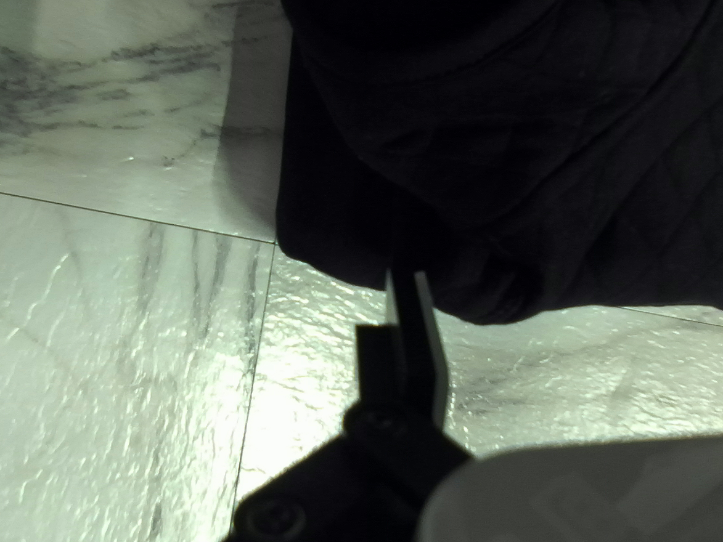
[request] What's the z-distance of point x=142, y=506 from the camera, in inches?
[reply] 9.2in, roughly.
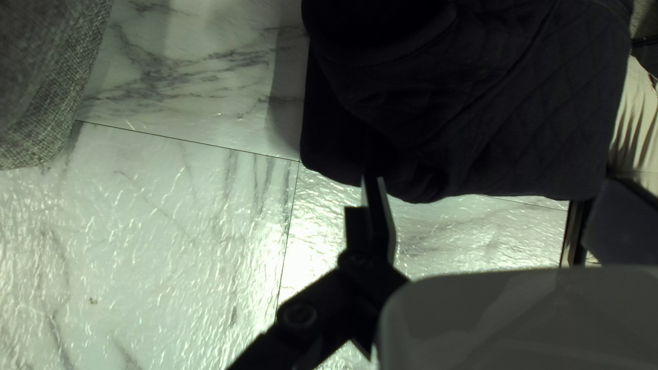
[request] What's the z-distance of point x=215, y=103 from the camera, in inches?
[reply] 9.0in, roughly.
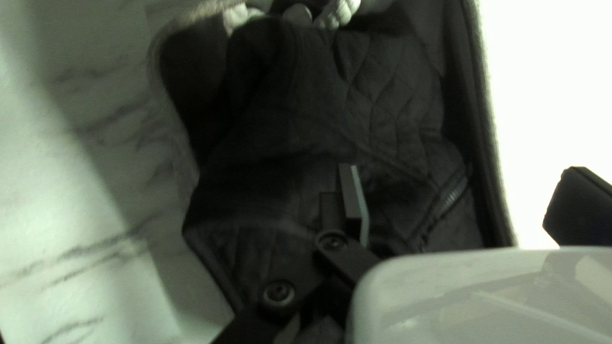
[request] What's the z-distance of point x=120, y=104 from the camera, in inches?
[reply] 10.3in, roughly.
